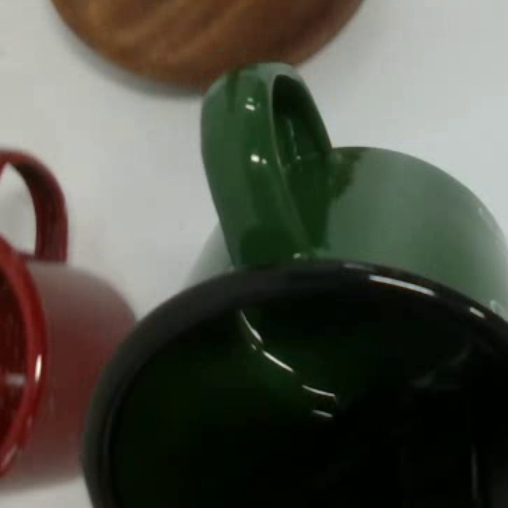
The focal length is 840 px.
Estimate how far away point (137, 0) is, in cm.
33.9
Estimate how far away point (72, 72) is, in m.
0.353
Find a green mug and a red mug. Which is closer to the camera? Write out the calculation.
Green mug: pixel (354, 288), depth ~ 13.1 cm
Red mug: pixel (27, 329), depth ~ 23.8 cm
Compare the depths: 13.1 < 23.8
Closer: green mug
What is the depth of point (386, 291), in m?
0.132
